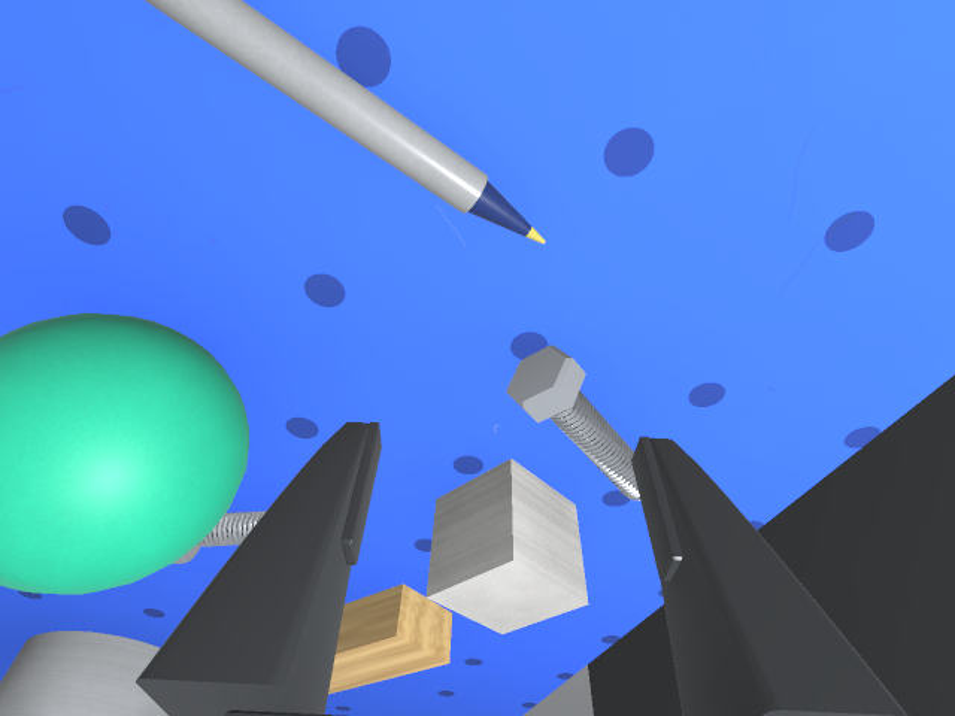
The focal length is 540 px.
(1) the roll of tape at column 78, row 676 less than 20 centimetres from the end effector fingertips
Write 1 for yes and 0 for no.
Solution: 0
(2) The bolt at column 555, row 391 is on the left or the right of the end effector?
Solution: Looks like right.
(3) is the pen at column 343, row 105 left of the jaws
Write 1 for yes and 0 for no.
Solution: 1
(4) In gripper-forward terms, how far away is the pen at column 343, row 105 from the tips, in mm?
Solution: The pen at column 343, row 105: 19 millimetres.
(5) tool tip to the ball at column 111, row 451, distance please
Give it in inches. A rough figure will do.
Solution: 3 inches away.
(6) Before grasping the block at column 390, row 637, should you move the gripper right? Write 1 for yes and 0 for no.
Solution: 0
